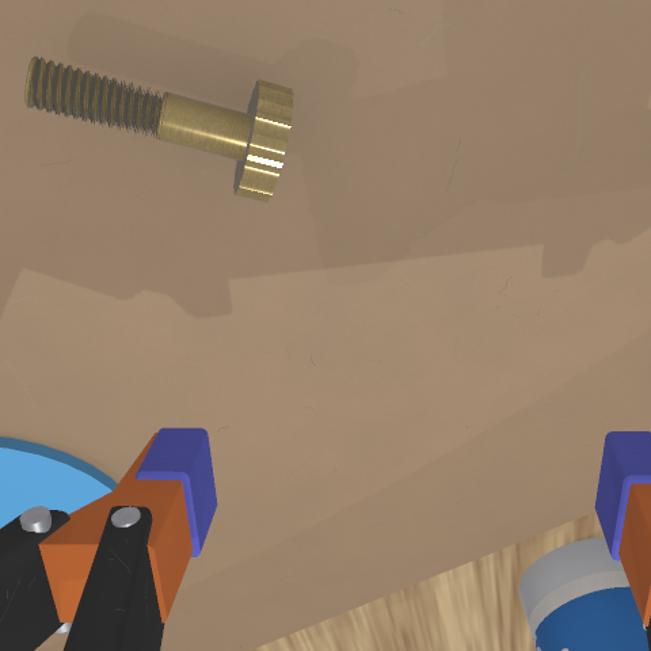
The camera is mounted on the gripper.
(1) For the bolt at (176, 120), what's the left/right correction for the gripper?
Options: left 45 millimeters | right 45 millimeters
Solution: left 45 millimeters
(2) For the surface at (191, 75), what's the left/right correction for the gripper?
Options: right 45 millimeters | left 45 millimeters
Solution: left 45 millimeters
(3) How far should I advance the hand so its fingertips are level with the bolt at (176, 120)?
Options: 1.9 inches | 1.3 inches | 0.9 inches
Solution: 0.9 inches
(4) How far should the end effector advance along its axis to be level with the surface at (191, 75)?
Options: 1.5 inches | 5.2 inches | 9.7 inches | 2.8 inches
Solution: 1.5 inches
